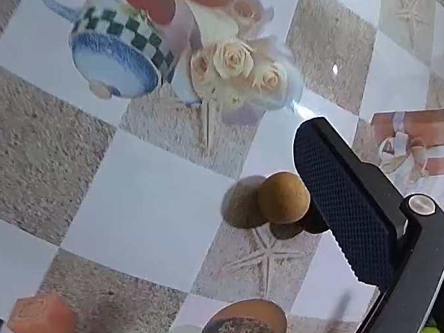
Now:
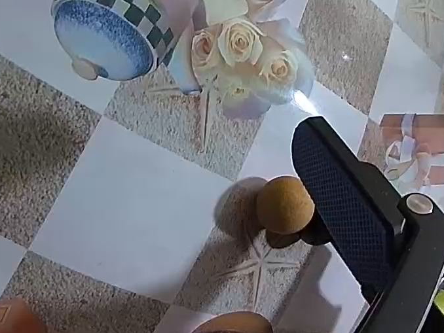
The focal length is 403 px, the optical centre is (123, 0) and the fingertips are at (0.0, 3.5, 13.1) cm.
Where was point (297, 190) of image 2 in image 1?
[293, 183]
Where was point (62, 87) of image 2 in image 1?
[82, 106]
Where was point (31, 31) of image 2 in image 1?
[53, 60]
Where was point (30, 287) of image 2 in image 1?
[63, 281]
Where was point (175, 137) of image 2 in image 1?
[182, 143]
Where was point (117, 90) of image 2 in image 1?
[129, 106]
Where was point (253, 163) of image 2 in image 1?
[252, 163]
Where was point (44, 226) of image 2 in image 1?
[72, 225]
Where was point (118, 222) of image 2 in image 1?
[137, 219]
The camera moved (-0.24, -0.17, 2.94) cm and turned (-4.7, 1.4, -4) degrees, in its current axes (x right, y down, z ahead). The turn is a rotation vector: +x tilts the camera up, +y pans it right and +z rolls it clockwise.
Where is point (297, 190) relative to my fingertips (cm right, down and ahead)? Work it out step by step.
Match in image 1: (293, 183)
Lens distortion: large, but it has little effect on this depth
Without the rotation = (293, 183) rotated by (4.7, -1.4, 4) degrees = (265, 153)
Parallax in y = 153 - 190 = -37 px
Pixels from centre = 153 - 0 = 153 px
Depth = (focal length * move down - pixels from centre * move ahead) / parallax = (403 * (-0.17) - 153 * 2.94) / (-37) = (-68.51 - 449.82) / (-37) = -518.33 / (-37) = 14.0 cm
Right of the camera: about 7.1 cm
Down from the camera: about 7.8 cm
Offset = (right, down, depth) - fingertips = (7.1, 7.8, 14.0) - (0.0, 3.5, 13.1) = (7.1, 4.3, 0.9) cm
If I closed now, would that point be between the fingertips? no
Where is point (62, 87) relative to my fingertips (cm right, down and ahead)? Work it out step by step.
Match in image 1: (82, 106)
Lens distortion: small
Without the rotation = (82, 106) rotated by (4.7, -1.4, 4) degrees = (67, 68)
Parallax in y = 68 - 87 = -19 px
Pixels from centre = 68 - 0 = 68 px
Depth = (focal length * move down - pixels from centre * move ahead) / parallax = (403 * (-0.17) - 68 * 2.94) / (-19) = (-68.51 - 199.92) / (-19) = -268.43 / (-19) = 14.1 cm
Right of the camera: about -2.2 cm
Down from the camera: about 3.2 cm
Offset = (right, down, depth) - fingertips = (-2.2, 3.2, 14.1) - (0.0, 3.5, 13.1) = (-2.2, -0.3, 1.0) cm
If I closed now, would that point be between the fingertips? maybe
